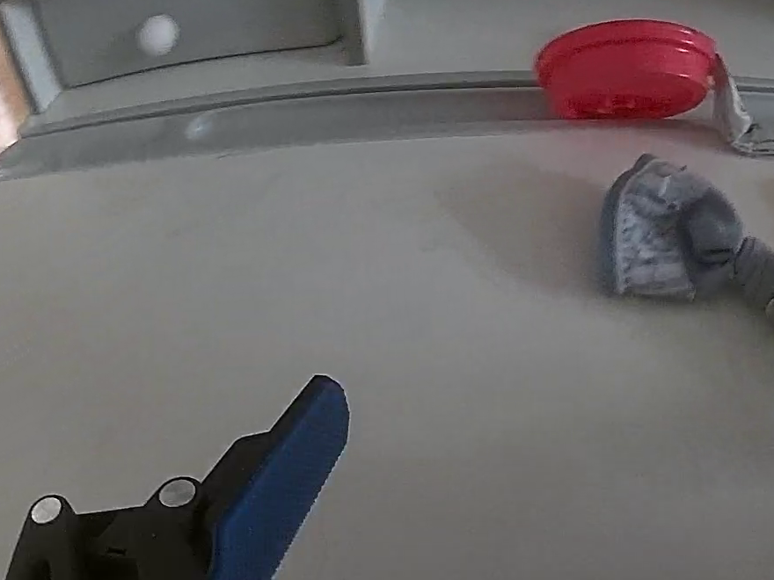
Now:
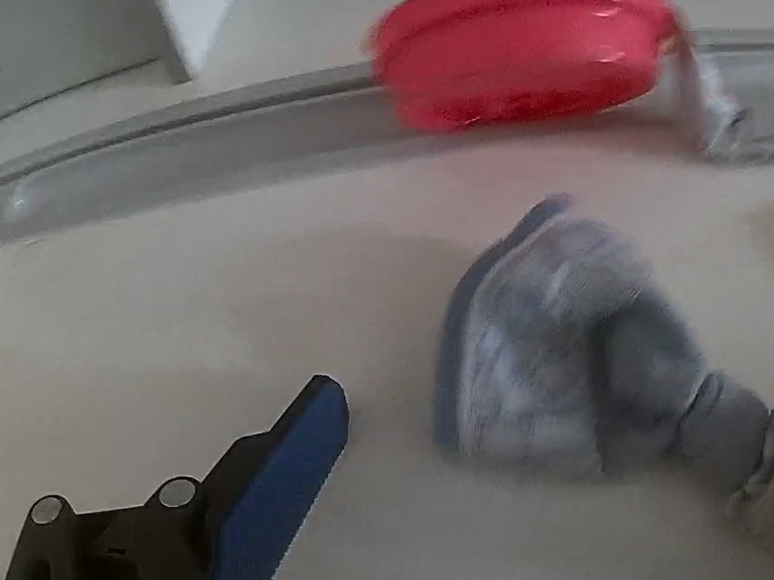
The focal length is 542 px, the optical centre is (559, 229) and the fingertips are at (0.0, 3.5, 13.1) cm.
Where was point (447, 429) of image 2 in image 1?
[609, 265]
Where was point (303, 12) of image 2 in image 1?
[442, 29]
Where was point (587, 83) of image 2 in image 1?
[666, 95]
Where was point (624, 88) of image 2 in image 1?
[686, 101]
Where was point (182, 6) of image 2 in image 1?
[367, 8]
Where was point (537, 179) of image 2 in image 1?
[632, 149]
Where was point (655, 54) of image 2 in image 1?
[705, 83]
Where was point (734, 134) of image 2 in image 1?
[751, 137]
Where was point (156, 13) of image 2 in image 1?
[355, 9]
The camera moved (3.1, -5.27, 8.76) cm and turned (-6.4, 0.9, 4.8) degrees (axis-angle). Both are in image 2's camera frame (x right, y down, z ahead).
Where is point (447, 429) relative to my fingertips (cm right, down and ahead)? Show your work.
Same point in image 1: (609, 265)
Lens distortion: small
With the camera's turn undone = (609, 265) rotated by (6.4, -0.9, -4.8) degrees = (601, 201)
Parallax in y = 201 - 429 = -228 px
Pixels from centre = 201 - 229 = -28 px
Depth = (focal length * move down - pixels from centre * move ahead) / parallax = (542 * (-5.27) - (-28) * 8.76) / (-228) = (-2856.34 - (-245.28)) / (-228) = -2611.06 / (-228) = 11.5 cm
Right of the camera ~ -2.5 cm
Down from the camera ~ 4.5 cm
From the fingertips = (right, down, depth) - fingertips = (-2.5, 4.5, 11.5) - (0.0, 3.5, 13.1) = (-2.5, 1.0, -1.6) cm
Would closing now pinch that exact spot? maybe
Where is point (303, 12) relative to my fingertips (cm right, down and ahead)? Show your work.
Same point in image 1: (442, 29)
Lens distortion: too large to triangulate
Depth ~ 21.3 cm
Right of the camera ~ -11.7 cm
Down from the camera ~ -9.9 cm
From the fingertips = (right, down, depth) - fingertips = (-11.7, -9.9, 21.3) - (0.0, 3.5, 13.1) = (-11.7, -13.4, 8.2) cm
Would closing now pinch that exact spot? no
